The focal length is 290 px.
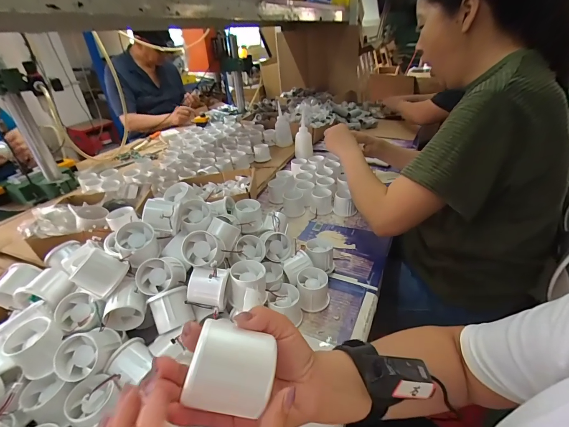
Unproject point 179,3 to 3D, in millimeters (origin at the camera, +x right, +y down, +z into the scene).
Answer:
(-203, -406, 564)

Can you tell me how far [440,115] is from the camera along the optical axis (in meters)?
1.20

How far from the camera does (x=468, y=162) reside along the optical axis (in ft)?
1.57

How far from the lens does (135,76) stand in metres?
1.68

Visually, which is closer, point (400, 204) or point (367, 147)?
point (400, 204)

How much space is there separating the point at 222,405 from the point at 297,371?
7.2cm

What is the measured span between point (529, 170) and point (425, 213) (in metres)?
0.19

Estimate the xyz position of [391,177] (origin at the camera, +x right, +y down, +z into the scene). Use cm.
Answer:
(32.4, -11.0, 88.4)

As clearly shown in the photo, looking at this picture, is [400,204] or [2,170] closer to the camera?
[400,204]

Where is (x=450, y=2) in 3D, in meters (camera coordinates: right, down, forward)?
(0.322, -0.411, 0.567)

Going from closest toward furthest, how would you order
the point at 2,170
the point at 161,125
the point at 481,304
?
1. the point at 481,304
2. the point at 2,170
3. the point at 161,125

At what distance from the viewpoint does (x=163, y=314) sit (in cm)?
39.5

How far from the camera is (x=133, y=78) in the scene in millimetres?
1655

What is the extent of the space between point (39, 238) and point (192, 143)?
644 mm

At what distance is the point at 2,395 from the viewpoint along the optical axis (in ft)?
1.09

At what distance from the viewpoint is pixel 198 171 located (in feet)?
2.94

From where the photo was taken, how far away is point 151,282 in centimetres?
41.6

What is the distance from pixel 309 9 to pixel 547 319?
1.24m

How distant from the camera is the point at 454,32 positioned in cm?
56.9

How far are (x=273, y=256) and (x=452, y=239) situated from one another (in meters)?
0.39

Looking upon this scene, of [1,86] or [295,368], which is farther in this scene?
[1,86]

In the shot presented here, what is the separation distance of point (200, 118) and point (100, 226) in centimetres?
102.1

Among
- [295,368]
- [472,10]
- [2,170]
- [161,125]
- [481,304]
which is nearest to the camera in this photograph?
[295,368]
